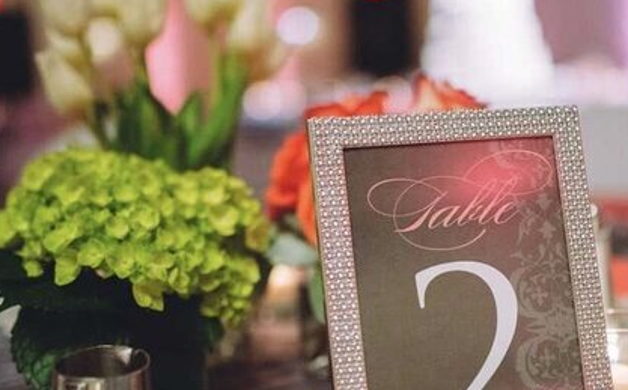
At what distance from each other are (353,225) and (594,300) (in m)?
0.20

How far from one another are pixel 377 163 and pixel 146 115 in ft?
1.20

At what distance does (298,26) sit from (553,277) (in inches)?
462

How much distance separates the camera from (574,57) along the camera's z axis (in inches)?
373

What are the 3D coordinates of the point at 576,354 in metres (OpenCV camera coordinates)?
(0.21, 0.13, 0.78)

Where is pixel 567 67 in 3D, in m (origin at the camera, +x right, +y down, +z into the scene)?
(2.44, -1.23, 9.51)

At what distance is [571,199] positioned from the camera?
31.3 inches

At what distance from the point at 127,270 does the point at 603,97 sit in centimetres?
801

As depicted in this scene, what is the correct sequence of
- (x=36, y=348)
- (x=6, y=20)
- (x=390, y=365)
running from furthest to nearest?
(x=6, y=20) → (x=36, y=348) → (x=390, y=365)

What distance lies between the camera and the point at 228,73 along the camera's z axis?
1.13 m

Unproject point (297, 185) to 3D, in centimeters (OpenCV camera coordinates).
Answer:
(-2, -1, 103)

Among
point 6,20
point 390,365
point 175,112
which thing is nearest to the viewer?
point 390,365

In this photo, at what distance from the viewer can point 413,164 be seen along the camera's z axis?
796mm

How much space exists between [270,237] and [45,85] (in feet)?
1.02

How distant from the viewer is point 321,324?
109 centimetres

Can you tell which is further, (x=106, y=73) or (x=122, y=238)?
(x=106, y=73)

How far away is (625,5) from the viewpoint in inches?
355

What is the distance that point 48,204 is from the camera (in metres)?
0.92

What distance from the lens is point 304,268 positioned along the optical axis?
1.09m

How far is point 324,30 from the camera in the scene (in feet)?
39.7

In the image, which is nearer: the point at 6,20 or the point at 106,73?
the point at 106,73

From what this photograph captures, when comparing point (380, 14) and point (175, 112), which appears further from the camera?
point (380, 14)

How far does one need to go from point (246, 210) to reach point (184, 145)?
150 mm
